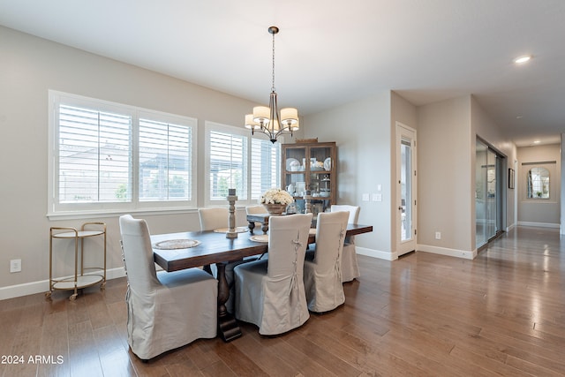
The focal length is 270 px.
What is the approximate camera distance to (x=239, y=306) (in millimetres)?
2350

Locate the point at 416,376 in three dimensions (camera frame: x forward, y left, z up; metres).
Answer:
(1.67, -0.84, -1.18)

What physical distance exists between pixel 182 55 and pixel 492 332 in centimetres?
425

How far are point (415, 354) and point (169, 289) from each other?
1823mm

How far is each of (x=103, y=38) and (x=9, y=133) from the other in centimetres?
141

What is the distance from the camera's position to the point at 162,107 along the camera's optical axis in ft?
12.6

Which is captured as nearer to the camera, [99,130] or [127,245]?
[127,245]

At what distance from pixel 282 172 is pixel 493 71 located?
3.53 meters

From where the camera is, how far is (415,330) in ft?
7.29

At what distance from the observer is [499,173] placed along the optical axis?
7.29 m

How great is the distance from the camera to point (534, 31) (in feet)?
8.91

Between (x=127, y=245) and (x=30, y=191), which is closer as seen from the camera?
(x=127, y=245)

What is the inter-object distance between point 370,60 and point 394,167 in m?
1.86

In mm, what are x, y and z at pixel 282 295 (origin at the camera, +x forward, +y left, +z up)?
(2170, 4, -873)

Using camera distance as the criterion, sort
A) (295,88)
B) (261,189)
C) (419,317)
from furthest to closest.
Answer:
(261,189) > (295,88) > (419,317)

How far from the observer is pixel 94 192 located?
3283 mm

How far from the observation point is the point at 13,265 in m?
2.82

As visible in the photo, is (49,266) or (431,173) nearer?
(49,266)

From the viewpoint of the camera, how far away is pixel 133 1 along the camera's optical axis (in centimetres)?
235

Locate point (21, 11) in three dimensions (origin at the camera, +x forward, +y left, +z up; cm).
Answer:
(251, 246, 168)

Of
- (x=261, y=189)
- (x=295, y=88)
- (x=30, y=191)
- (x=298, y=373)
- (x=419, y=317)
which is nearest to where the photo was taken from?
(x=298, y=373)

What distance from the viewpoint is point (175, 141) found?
3.97 meters

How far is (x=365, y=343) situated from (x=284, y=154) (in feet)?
12.2
